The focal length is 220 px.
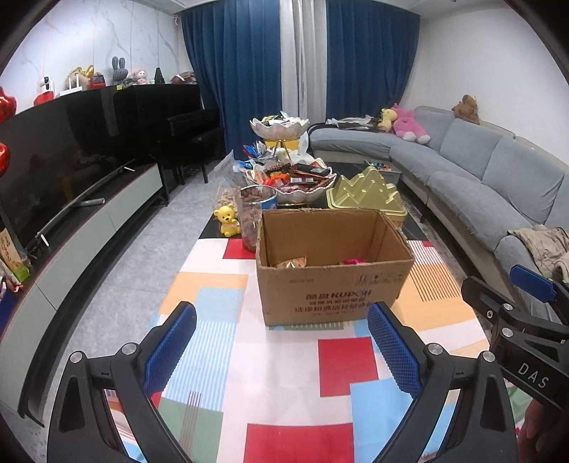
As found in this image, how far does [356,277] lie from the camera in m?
0.293

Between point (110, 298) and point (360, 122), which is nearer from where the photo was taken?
point (110, 298)

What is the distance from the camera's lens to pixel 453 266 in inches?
38.85

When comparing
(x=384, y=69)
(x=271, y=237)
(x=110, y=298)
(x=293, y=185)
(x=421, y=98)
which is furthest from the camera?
(x=421, y=98)

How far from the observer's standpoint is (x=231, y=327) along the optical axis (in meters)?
0.374

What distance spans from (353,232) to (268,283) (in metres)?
0.221

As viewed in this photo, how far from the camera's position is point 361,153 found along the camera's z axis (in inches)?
71.59

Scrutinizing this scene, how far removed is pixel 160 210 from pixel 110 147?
0.723 meters

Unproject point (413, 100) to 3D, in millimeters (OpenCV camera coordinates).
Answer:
(1782, -1917, 2095)

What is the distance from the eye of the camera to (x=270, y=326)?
1.231 feet

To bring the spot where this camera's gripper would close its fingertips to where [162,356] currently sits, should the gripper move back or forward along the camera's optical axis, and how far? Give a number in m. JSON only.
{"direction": "back", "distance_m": 0.060}

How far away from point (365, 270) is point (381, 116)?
268.9 cm

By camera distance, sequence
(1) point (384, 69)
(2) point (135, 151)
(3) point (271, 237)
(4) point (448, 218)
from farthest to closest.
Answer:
(1) point (384, 69), (2) point (135, 151), (4) point (448, 218), (3) point (271, 237)

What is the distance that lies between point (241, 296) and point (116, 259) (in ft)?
4.103

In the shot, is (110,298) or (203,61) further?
(203,61)

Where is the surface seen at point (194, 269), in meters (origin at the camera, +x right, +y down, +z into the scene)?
(-0.211, 0.066, 0.497)

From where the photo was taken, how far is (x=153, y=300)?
910 mm

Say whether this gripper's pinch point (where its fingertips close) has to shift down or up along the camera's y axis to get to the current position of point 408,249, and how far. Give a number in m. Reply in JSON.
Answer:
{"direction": "up", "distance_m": 0.023}

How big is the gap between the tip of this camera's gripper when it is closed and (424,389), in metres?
0.096

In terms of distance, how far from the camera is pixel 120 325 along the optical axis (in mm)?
772

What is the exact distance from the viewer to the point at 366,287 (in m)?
0.308

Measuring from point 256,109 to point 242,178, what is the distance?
2149mm

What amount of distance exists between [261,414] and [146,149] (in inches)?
76.20

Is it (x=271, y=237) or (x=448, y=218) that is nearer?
(x=271, y=237)

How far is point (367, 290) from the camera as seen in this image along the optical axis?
313mm

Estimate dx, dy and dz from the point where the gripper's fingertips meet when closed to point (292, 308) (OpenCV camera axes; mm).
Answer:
(17, 70, 205)

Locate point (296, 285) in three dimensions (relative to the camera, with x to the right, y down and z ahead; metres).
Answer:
(0.020, 0.060, 0.300)
